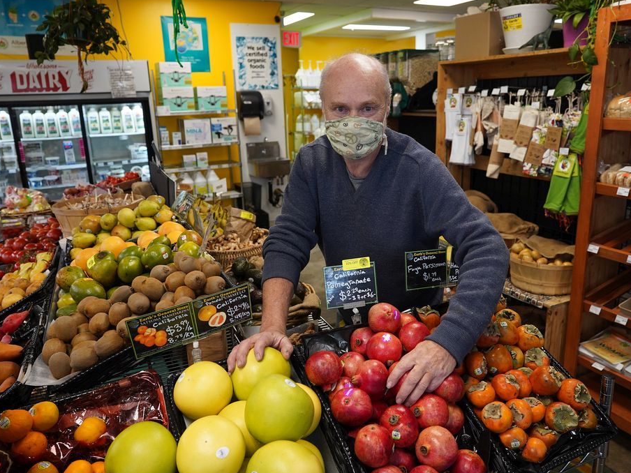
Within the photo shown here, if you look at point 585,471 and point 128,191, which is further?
point 128,191

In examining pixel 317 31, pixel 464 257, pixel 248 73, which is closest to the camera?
pixel 464 257

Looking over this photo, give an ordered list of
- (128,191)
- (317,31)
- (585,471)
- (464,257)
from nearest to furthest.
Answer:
(464,257)
(585,471)
(128,191)
(317,31)

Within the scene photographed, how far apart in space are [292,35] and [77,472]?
731cm

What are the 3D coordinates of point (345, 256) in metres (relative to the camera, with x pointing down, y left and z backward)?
(0.08, -0.12, -1.91)

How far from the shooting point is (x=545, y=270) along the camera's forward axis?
3212 millimetres

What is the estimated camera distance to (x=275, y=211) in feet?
26.3

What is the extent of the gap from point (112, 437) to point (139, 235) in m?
1.52

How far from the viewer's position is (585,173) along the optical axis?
9.54ft

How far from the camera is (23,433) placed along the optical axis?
1135 millimetres

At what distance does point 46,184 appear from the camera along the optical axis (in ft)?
19.0

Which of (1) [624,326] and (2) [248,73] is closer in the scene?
(1) [624,326]

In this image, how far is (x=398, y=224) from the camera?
5.81 ft

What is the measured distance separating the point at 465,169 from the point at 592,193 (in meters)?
1.65

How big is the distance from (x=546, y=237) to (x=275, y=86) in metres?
4.82

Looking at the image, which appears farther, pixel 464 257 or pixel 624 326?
pixel 624 326

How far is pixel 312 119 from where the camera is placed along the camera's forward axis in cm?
744

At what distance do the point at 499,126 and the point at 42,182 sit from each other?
17.2 ft

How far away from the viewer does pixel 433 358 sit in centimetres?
117

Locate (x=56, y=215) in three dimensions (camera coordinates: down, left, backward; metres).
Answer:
(-0.14, 1.74, -3.19)

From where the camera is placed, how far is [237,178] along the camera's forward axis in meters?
7.39

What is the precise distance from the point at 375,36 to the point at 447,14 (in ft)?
11.0

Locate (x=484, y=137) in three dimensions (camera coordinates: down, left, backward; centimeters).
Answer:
(-85, -144, -399)
